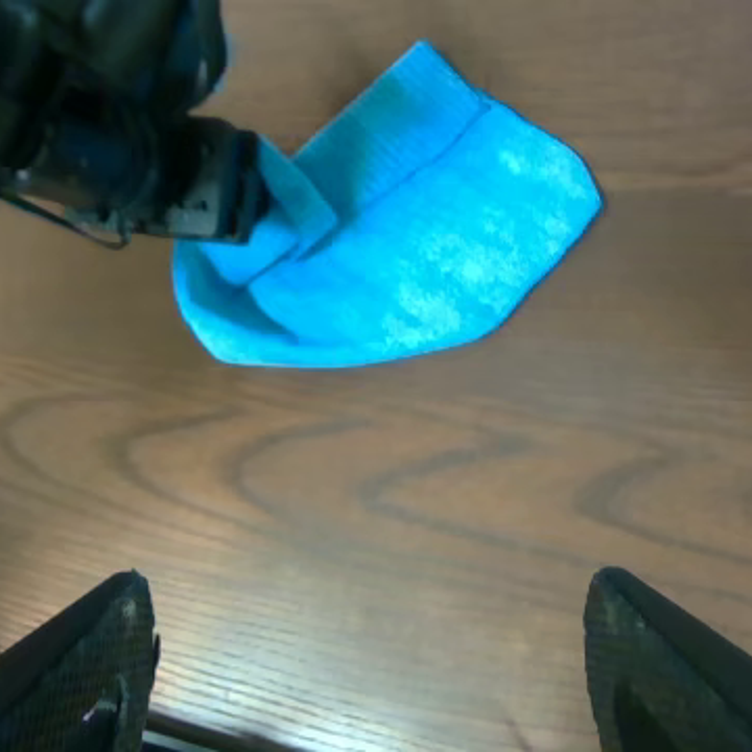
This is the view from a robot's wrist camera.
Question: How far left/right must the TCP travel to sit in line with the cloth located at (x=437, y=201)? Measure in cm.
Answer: It comes to 5.2 centimeters right.

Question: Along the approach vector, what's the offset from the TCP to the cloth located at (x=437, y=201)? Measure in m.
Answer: 0.416 meters in the pointing direction.

